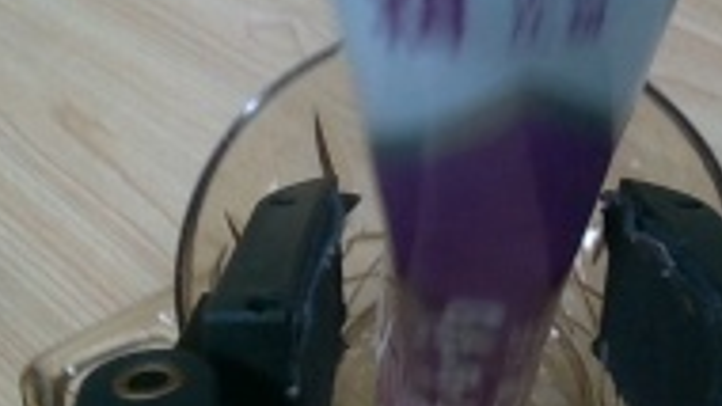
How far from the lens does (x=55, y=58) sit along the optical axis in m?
0.264

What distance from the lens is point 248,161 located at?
121 millimetres

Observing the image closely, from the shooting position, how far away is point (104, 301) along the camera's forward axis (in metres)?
0.225

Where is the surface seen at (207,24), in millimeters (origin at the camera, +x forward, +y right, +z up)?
(263, -48, 56)

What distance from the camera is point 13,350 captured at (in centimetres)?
22.2

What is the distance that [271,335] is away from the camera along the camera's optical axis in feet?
0.241

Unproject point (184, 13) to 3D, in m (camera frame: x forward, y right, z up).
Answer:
(0.266, -0.056, 0.061)

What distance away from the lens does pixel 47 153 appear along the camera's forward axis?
249 mm

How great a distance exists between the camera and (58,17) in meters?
0.271

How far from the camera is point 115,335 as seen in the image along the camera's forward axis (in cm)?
22.0

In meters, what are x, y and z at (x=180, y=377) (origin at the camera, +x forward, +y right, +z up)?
(0.070, -0.015, -0.015)

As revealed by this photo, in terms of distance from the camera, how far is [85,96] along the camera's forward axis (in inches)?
10.08
